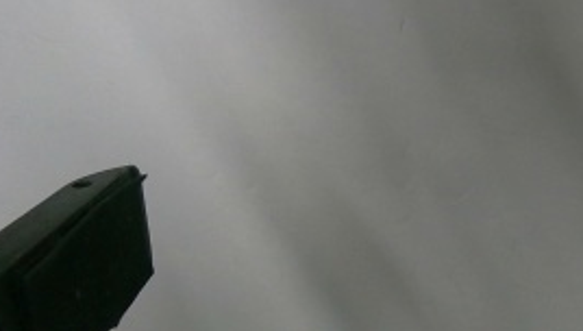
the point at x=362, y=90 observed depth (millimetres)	150
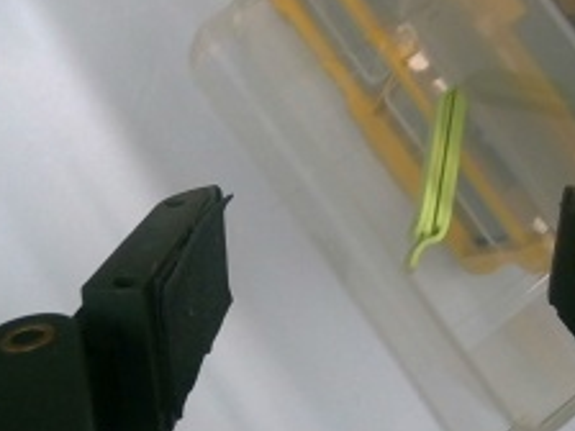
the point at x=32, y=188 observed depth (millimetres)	416
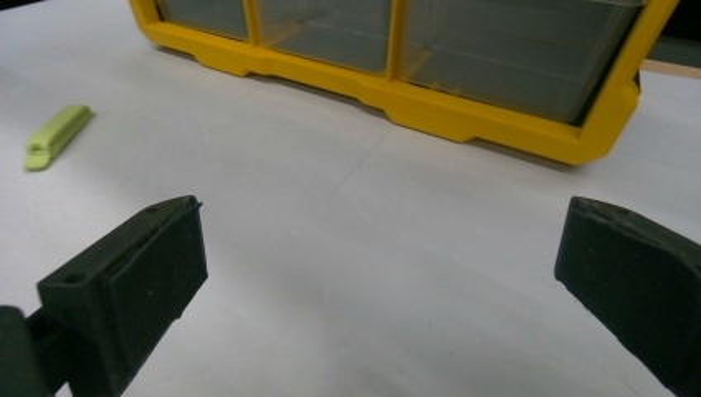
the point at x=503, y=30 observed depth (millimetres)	196
